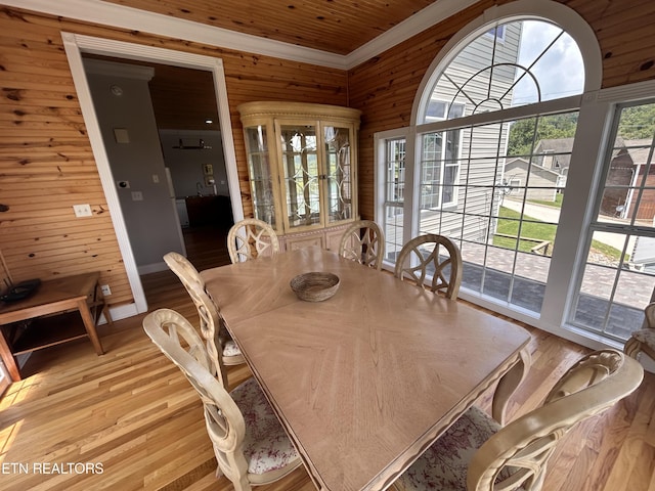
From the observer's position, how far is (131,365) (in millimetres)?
2051

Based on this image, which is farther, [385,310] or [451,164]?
[451,164]

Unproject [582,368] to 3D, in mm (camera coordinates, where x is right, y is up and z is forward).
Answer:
(631, -305, 653)

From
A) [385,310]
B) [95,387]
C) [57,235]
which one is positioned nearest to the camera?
[385,310]

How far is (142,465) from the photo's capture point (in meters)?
1.33

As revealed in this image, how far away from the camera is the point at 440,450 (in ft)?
2.95

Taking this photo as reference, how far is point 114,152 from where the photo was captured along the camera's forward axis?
11.5ft

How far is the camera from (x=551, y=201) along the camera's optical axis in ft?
6.98

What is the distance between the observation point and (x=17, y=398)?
178 centimetres

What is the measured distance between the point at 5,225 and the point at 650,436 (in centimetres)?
456

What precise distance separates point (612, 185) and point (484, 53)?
1489 mm

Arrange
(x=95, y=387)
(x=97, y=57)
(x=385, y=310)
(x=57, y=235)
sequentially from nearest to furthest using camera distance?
(x=385, y=310), (x=95, y=387), (x=57, y=235), (x=97, y=57)

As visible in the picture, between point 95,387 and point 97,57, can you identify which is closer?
point 95,387

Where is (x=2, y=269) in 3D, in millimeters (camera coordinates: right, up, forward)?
(-2654, -196, 2156)

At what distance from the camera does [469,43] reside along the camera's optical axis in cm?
234

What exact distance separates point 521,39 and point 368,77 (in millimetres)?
1592

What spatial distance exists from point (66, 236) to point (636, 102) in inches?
174

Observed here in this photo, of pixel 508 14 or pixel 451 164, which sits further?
pixel 451 164

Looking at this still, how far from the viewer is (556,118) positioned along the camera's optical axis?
6.66ft

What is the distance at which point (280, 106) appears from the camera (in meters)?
2.70

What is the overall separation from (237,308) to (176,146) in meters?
7.75

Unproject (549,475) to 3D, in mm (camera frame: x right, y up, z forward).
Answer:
(1035, -1073, 1233)

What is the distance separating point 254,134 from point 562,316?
10.8ft
